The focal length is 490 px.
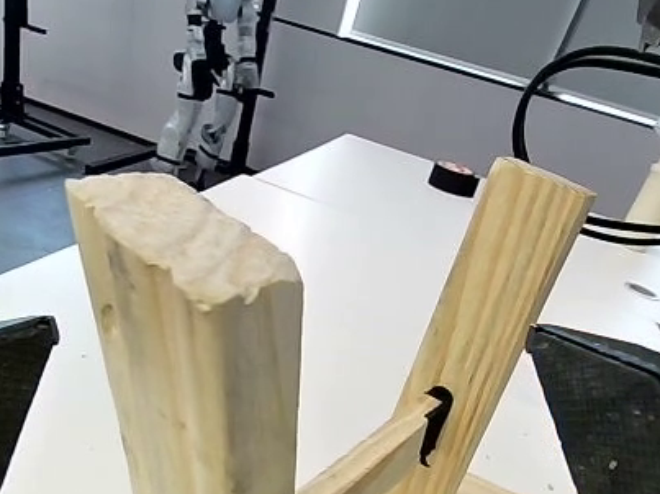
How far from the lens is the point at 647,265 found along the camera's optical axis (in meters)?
0.964

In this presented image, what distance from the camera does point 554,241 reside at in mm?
169

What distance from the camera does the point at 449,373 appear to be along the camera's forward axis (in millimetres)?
192

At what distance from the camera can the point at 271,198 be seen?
0.767 metres

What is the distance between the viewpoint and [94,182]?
98mm

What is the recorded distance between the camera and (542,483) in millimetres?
369

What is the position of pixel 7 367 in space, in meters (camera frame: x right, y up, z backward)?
(-0.053, -0.020, -0.078)

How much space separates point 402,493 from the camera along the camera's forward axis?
202 millimetres

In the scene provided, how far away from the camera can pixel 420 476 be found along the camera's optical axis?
0.199 metres

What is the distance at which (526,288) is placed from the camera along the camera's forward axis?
0.571ft
